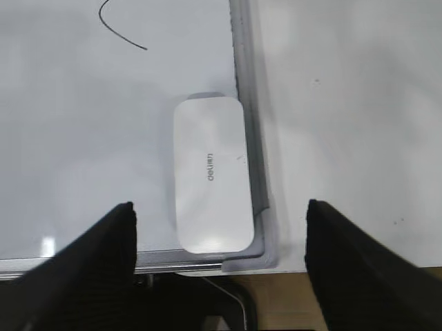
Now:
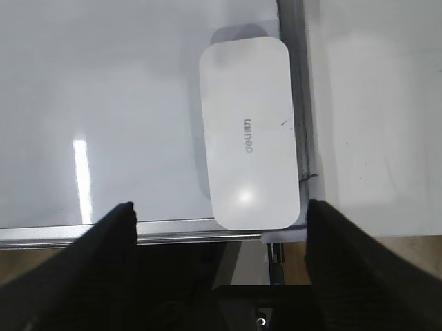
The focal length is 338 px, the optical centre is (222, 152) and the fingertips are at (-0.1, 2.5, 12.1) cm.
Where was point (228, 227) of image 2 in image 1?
[190, 250]
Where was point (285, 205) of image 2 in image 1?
[241, 227]
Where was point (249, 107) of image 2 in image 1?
[211, 145]
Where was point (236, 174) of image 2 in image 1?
[199, 200]
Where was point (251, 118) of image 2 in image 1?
[213, 153]
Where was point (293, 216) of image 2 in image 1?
[249, 238]
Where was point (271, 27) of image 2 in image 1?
[230, 94]
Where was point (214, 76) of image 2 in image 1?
[184, 122]
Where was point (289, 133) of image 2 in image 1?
[243, 166]
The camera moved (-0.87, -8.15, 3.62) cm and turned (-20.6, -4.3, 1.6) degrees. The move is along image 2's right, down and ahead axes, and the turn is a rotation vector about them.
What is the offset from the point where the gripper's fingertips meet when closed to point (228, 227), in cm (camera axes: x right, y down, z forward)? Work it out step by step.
Same point in image 1: (190, 250)
Lens distortion: small
Without the rotation = (190, 250) rotated by (20.6, 4.3, -1.6) degrees = (217, 126)
Shift in y = 126 − 227 = -101 px
Pixels from centre = 126 − 152 = -26 px
Depth = (focal length × move down − pixels from centre × move ahead) ÷ shift = (338 × (-8.15) − (-26) × 3.62) ÷ (-101) = (-2754.7 − (-94.12)) ÷ (-101) = -2660.58 ÷ (-101) = 26.3 cm
Right of the camera = (x − centre x) × depth ÷ focal length = (228 − 222) × 26.3 ÷ 338 = 0.5 cm
Down from the camera = (y − centre y) × depth ÷ focal length = (227 − 152) × 26.3 ÷ 338 = 5.8 cm
From the fingertips = (right, down, depth) − fingertips = (0.5, 5.8, 26.3) − (-0.1, 2.5, 12.1) = (0.6, 3.3, 14.2) cm
Between the fingers? no
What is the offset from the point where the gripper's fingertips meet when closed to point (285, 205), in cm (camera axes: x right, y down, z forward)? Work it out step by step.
Same point in image 1: (241, 227)
Lens distortion: small
Without the rotation = (241, 227) rotated by (20.6, 4.3, -1.6) degrees = (267, 103)
Shift in y = 103 − 205 = -102 px
Pixels from centre = 103 − 152 = -49 px
Depth = (focal length × move down − pixels from centre × move ahead) ÷ shift = (338 × (-8.15) − (-49) × 3.62) ÷ (-102) = (-2754.7 − (-177.38)) ÷ (-102) = -2577.32 ÷ (-102) = 25.3 cm
Right of the camera = (x − centre x) × depth ÷ focal length = (285 − 222) × 25.3 ÷ 338 = 4.7 cm
Down from the camera = (y − centre y) × depth ÷ focal length = (205 − 152) × 25.3 ÷ 338 = 4.0 cm
From the fingertips = (right, down, depth) − fingertips = (4.7, 4.0, 25.3) − (-0.1, 2.5, 12.1) = (4.8, 1.5, 13.2) cm
Between the fingers? no
